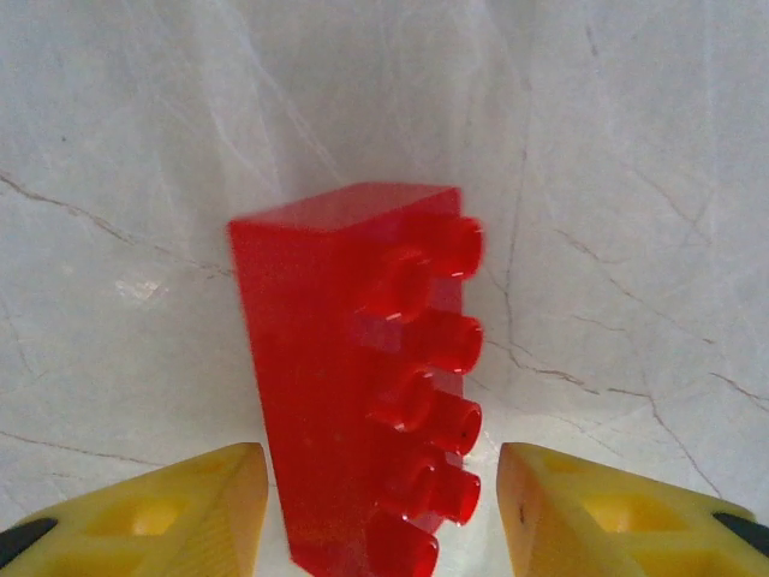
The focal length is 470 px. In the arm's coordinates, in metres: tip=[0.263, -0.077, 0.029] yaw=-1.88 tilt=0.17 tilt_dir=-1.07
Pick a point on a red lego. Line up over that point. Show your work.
Red lego: at (349, 361)
Going straight down, the gripper lands at: (381, 468)
Gap right in the image ≈ -0.006 m
Gap up in the image ≈ 0.033 m
Image right, in the arm's axes = (cos(yaw), sin(yaw)) = (cos(-1.88), sin(-1.88)) = (-0.304, -0.953)
Image up, in the arm's axes = (-sin(yaw), cos(yaw)) = (0.953, -0.304)
Move = gap right · image right + gap up · image up = -0.006 · (-0.304, -0.953) + 0.033 · (0.953, -0.304) = (0.033, -0.004) m
Target = tip + move = (0.263, -0.077) + (0.033, -0.004) = (0.296, -0.081) m
Length of the move = √(0.033² + (-0.004)²) = 0.033 m
Lined up to begin with (within 0.02 m)? 0.033 ≥ 0.02, so no
